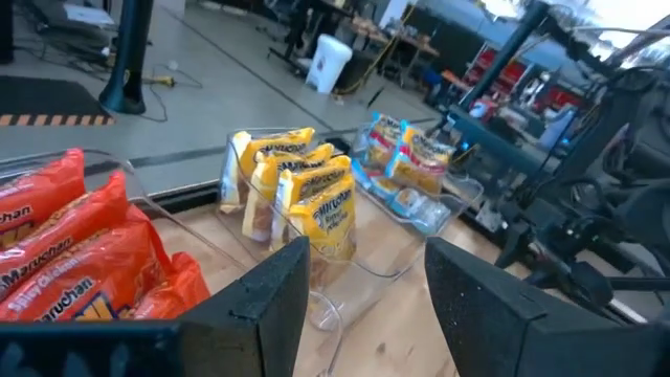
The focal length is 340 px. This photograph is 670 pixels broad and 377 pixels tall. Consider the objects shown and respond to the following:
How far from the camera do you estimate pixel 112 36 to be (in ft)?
9.768

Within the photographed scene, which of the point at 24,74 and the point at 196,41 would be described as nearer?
the point at 24,74

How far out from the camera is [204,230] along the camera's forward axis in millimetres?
402

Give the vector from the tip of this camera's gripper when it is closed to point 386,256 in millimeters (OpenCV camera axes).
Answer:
(65, 80, 413)

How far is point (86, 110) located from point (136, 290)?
245.3 centimetres

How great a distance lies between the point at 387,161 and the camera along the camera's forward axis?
0.682 meters

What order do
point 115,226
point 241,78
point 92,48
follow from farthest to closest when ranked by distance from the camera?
point 241,78
point 92,48
point 115,226

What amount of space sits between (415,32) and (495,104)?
384.0cm

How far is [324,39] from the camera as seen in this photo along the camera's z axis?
13.068 ft

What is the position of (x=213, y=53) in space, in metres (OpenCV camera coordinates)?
(-1.322, -1.461, 3.571)

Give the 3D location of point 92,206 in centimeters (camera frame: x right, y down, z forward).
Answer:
(-16.5, 1.0, 22.6)

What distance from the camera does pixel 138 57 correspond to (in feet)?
6.977

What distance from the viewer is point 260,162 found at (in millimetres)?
404

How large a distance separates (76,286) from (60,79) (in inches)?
111.60

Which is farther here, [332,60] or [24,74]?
[332,60]

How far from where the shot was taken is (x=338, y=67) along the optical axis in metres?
4.087

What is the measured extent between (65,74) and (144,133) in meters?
1.006

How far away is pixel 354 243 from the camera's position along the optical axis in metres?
0.451

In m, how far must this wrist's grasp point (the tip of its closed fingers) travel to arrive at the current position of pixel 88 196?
0.220

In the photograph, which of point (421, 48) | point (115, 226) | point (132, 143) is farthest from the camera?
point (421, 48)

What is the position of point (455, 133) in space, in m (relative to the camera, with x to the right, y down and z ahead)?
(0.442, -0.219, 1.269)

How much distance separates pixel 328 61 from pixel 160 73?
6.531 ft

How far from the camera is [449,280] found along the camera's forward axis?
0.088 metres

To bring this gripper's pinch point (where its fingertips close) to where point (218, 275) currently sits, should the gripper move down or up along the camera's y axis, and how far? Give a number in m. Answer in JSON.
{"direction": "down", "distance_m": 0.070}

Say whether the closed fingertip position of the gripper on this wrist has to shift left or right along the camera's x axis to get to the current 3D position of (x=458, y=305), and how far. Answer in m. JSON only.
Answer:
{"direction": "right", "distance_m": 0.019}

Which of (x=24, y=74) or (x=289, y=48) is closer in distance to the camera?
(x=24, y=74)

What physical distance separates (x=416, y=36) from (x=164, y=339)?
5.215 m
